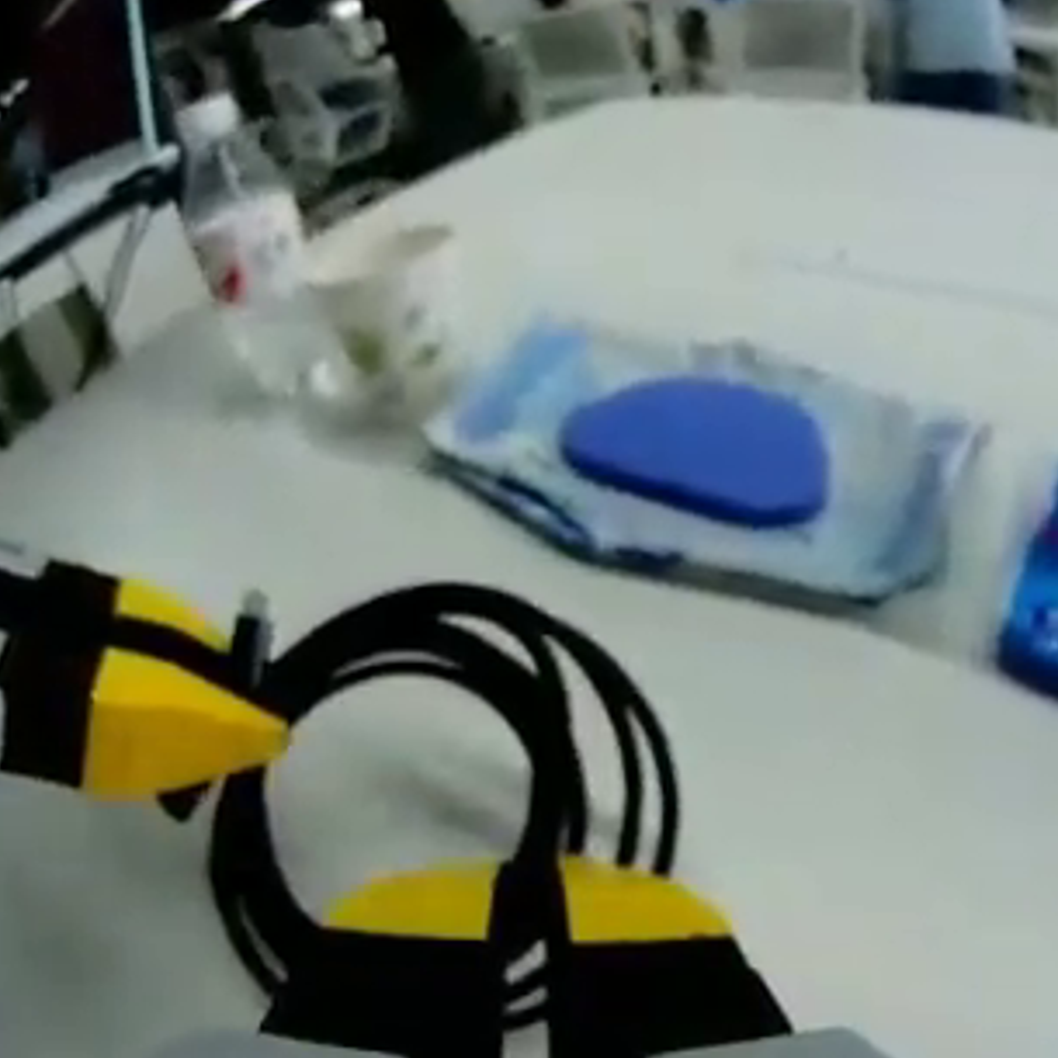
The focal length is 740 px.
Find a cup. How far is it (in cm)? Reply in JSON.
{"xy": [379, 289], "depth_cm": 29.9}
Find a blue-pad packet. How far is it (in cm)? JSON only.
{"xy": [872, 542], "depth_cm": 21.5}
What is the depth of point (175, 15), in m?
3.779
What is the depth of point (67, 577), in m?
0.166
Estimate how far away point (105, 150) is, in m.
0.553
